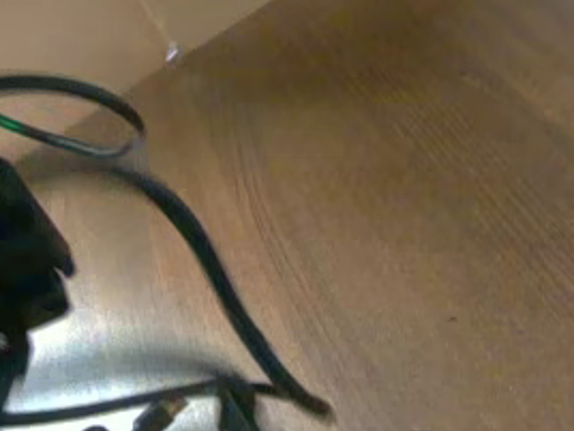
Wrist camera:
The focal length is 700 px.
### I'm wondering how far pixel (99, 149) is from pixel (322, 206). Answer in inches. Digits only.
15.1

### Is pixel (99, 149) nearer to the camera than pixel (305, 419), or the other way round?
pixel (305, 419)

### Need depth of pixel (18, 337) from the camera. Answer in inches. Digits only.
9.4

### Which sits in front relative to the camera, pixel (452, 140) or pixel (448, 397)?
pixel (448, 397)

